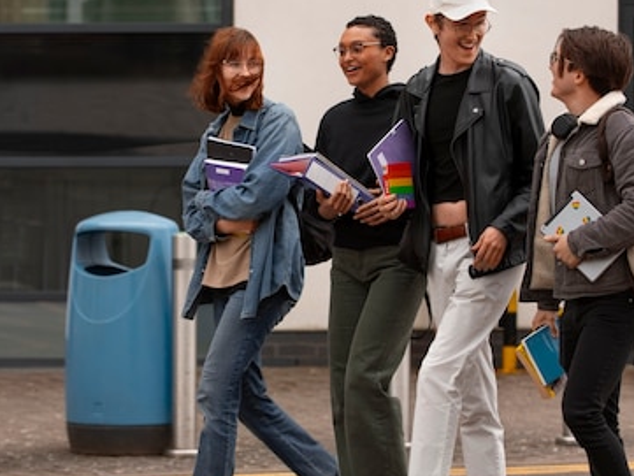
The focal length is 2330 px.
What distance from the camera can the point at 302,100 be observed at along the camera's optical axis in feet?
53.7

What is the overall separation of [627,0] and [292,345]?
11.2 ft

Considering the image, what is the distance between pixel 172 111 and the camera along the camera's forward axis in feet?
53.2

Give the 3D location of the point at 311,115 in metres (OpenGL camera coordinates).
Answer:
(-0.04, 0.87, -16.43)

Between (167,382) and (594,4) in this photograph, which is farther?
(594,4)

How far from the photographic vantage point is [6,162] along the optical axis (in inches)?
639

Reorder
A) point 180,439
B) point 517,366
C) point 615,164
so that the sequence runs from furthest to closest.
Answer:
point 517,366, point 180,439, point 615,164

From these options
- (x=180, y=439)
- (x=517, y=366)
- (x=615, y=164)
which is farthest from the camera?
(x=517, y=366)

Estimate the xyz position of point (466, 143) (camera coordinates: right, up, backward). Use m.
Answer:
(0.49, 0.31, -7.61)

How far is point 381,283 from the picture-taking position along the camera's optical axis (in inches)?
311

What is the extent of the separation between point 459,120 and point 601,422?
1.10m

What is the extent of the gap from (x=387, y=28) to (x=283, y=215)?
82cm

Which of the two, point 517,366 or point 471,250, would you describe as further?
point 517,366

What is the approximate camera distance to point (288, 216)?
8.49 m

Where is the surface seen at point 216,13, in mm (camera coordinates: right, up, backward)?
(-706, 1586, -16398)

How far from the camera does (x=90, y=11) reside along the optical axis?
16.3 m

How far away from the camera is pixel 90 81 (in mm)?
16235

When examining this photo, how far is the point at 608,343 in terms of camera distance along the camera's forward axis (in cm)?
726

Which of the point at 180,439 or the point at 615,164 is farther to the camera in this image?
the point at 180,439

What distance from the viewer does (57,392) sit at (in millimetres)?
14713

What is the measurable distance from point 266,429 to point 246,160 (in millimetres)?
1021

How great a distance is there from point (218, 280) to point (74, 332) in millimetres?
2910

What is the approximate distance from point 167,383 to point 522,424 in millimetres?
2497
